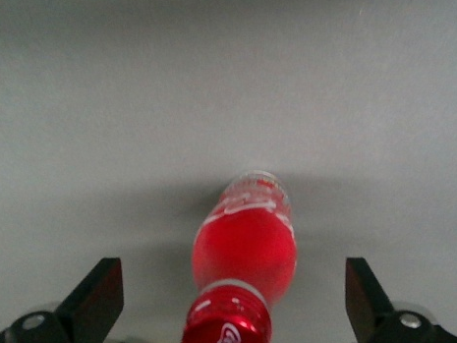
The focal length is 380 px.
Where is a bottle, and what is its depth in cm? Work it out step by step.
Location: (245, 248)
Edges: (193, 266), (291, 279)
Apparent size = √((291 − 193)² + (279 − 266)²) = 99 px
Real size ≈ 4.4 cm
Distance = focal length × real size / apparent size = 380 × 4.4 / 99 = 16.9 cm
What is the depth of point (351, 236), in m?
0.28
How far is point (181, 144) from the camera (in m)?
0.28
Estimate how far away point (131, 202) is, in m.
0.29
